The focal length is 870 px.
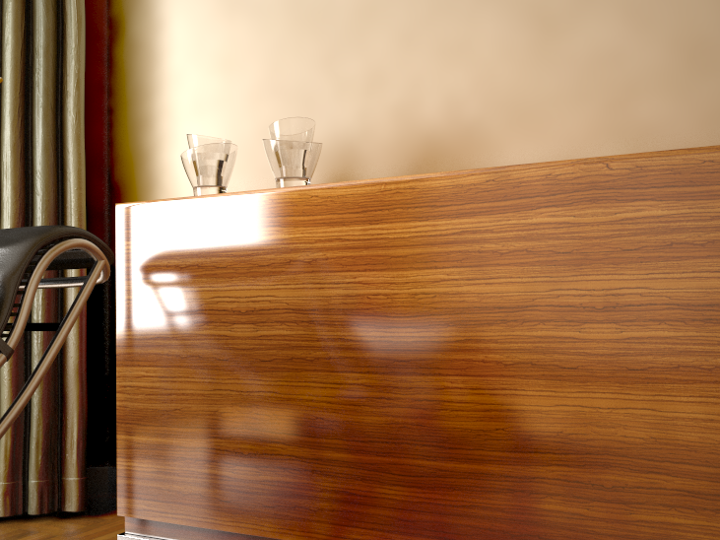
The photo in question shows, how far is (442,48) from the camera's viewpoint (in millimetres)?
2321

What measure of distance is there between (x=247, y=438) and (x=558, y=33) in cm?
125

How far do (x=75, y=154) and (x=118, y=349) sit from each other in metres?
0.72

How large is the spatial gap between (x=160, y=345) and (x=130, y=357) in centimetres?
10

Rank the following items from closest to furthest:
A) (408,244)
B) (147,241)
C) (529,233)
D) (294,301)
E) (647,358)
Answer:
(647,358) < (529,233) < (408,244) < (294,301) < (147,241)

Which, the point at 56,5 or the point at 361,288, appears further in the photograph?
the point at 56,5

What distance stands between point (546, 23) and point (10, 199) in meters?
1.63

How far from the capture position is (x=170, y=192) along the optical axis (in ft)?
9.06

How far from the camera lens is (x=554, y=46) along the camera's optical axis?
2.18 m

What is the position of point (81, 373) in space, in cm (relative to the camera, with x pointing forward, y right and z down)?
(260, -84, 31)

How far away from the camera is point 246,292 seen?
2.08m

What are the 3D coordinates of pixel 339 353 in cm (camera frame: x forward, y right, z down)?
(196, -5, 19)

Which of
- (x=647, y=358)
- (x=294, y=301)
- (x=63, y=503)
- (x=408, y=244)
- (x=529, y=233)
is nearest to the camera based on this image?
(x=647, y=358)

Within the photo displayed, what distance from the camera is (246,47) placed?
2.63 m

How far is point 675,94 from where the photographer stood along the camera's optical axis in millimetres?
2044

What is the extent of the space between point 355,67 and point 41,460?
1.47 metres

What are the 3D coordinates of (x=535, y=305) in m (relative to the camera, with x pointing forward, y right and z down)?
(1.75, 0.35, 0.07)

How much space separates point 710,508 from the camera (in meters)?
1.60

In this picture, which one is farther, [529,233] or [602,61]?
[602,61]

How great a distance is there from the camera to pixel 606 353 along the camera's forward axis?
1.68m

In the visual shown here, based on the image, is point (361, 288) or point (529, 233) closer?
point (529, 233)

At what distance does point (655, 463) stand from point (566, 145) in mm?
844

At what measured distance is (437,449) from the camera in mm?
1845
